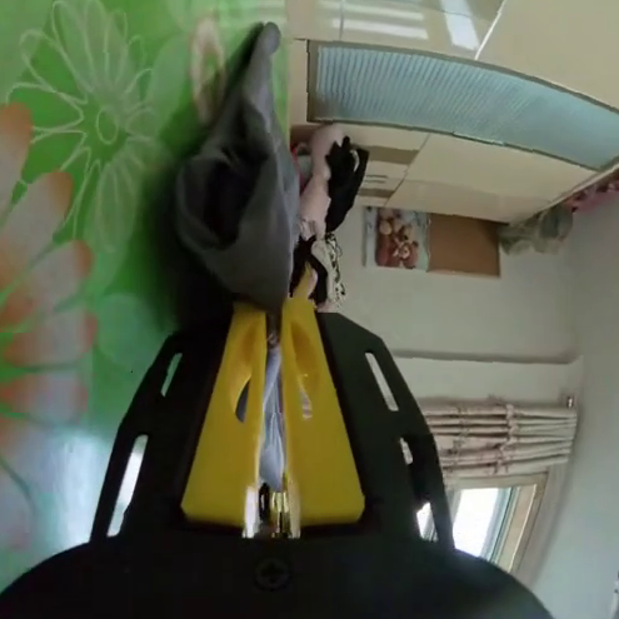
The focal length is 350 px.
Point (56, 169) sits 76 millimetres from the camera.
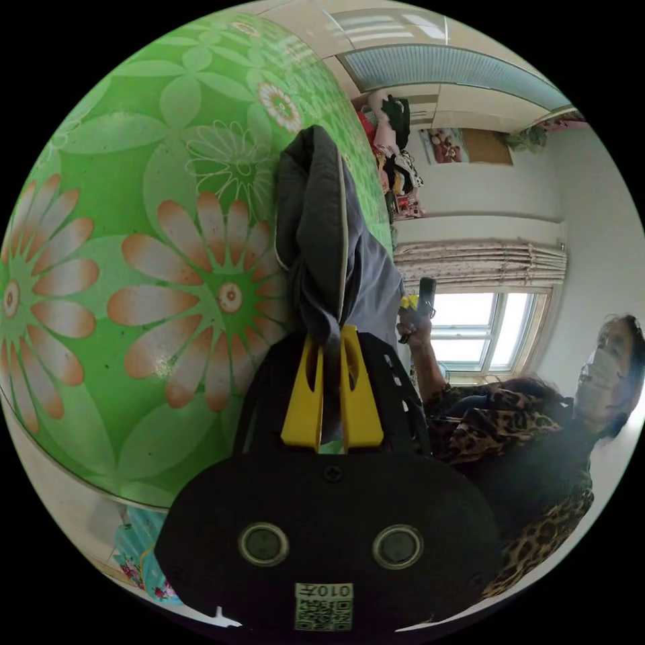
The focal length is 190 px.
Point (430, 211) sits 1619 millimetres from the camera.
